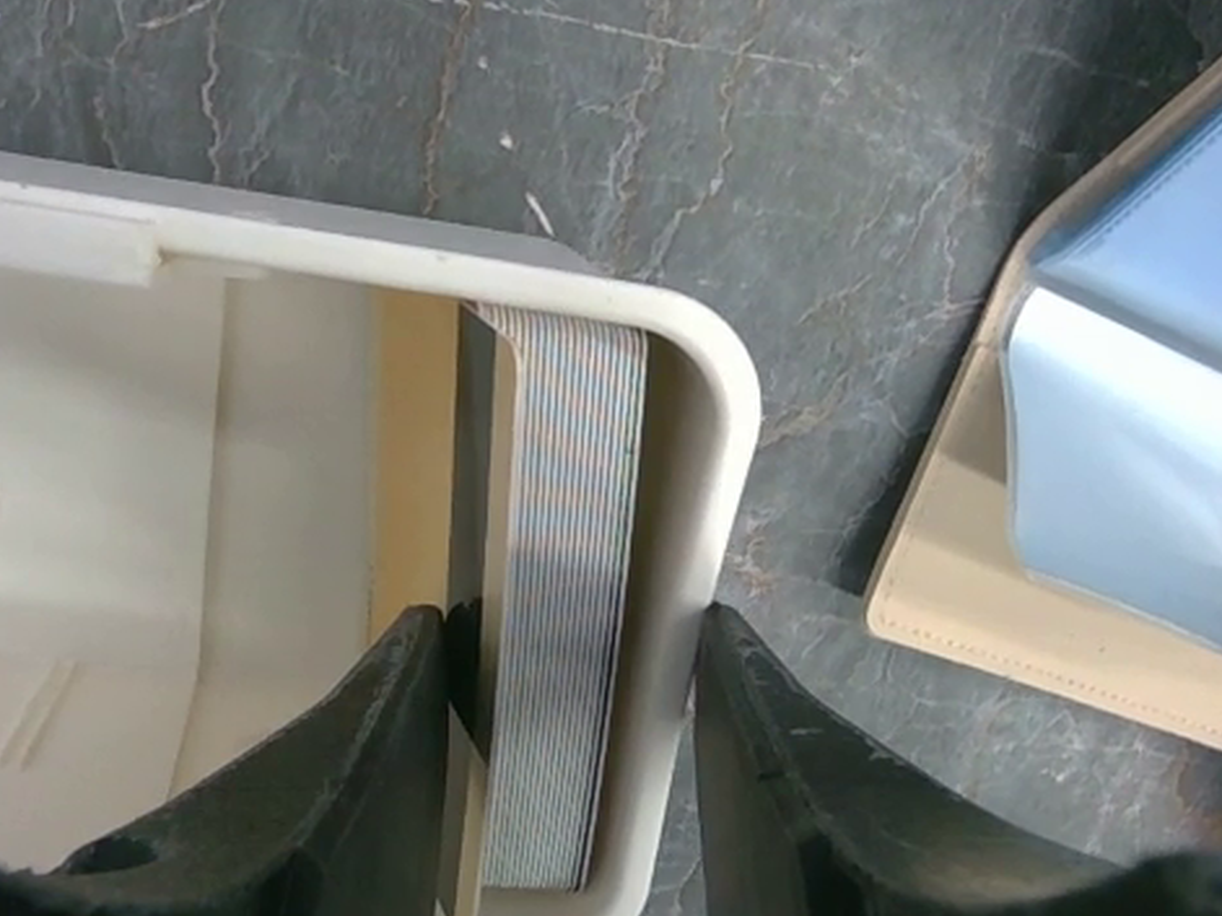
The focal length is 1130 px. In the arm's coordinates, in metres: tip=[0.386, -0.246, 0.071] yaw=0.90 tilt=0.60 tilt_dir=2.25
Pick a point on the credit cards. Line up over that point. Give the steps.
Credit cards: pixel (559, 590)
Spot straight below the gripper: (571, 626)
Offset right in the image: about -0.004 m
Offset up in the image: about 0.013 m
Image right, in the arm's axes = (cos(yaw), sin(yaw)) = (cos(0.90), sin(0.90)) = (0.622, 0.783)
Image up, in the arm's axes = (-sin(yaw), cos(yaw)) = (-0.783, 0.622)
Move = offset right * image right + offset up * image up = -0.004 * (0.622, 0.783) + 0.013 * (-0.783, 0.622) = (-0.013, 0.005) m
New position = tip + move = (0.386, -0.246) + (-0.013, 0.005) = (0.373, -0.241) m
Length of the move = sqrt((-0.013)^2 + 0.005^2) = 0.014 m
Lined up before the move (within 0.02 m)? 0.014 < 0.02, so yes
